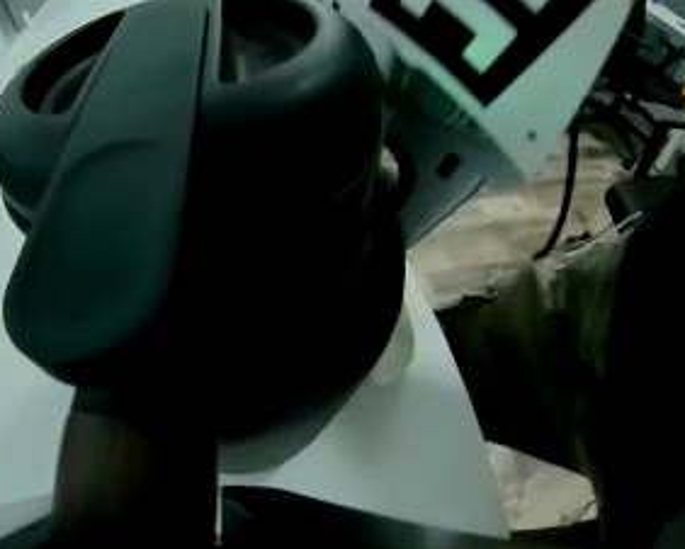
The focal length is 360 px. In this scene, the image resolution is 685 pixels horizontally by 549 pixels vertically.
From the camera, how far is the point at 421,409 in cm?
26.3

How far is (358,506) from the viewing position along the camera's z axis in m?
0.215

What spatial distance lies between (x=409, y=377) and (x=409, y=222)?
126mm

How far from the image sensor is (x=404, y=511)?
0.220m

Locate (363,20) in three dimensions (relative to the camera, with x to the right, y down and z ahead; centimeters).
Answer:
(1.4, -8.9, 12.7)

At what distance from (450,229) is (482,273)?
20.0cm

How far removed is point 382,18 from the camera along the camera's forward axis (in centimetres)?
12.3

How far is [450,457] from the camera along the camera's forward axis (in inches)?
9.70

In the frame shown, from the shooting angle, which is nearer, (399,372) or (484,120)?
(484,120)

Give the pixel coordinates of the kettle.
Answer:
[217,173]

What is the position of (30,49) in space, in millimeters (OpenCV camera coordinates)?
(-695, -610, 617)

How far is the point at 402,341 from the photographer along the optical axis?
260mm

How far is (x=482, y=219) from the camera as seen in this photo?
152.0 centimetres

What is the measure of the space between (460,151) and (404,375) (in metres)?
0.165

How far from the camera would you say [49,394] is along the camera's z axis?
199mm

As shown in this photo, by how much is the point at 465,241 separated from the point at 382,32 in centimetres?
137.1
